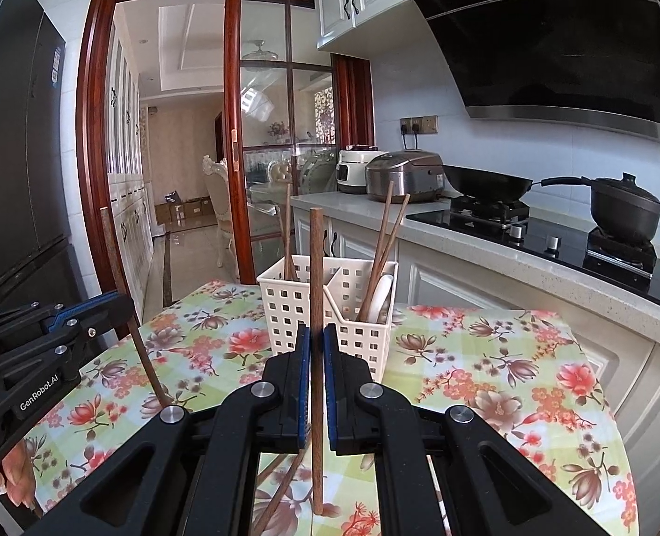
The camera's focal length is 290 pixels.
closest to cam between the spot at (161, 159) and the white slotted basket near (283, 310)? The white slotted basket near (283, 310).
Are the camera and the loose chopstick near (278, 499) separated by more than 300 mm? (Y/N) N.
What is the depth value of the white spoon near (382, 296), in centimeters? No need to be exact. 34 cm.
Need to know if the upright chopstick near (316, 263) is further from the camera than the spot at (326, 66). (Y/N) N.
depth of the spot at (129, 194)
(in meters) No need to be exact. 1.94 m.
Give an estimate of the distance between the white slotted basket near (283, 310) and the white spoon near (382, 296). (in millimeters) 116 mm.
